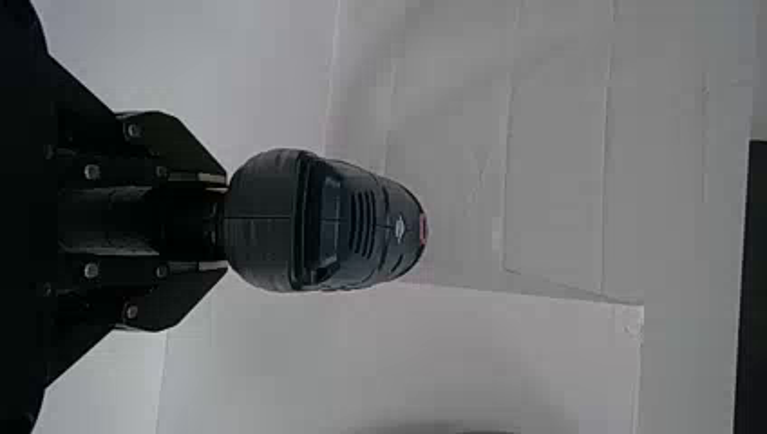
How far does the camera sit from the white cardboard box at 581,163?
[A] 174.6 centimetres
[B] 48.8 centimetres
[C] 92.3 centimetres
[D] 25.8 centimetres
C
